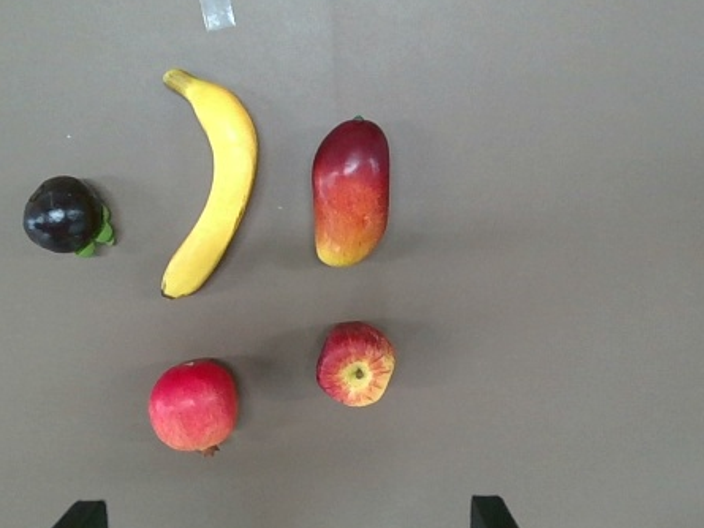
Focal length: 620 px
From the lens, pixel [579, 78] is about 52.7 centimeters away.
From pixel [163, 500] to pixel [249, 316] it is 21.7 centimeters.
From where the picture was taken, pixel [163, 500] is about 60.4 centimeters away.
From the look of it, pixel [703, 207] is 56.2 centimeters from the camera.
Pixel [643, 84] has a depth from the camera of 53.1 centimeters.
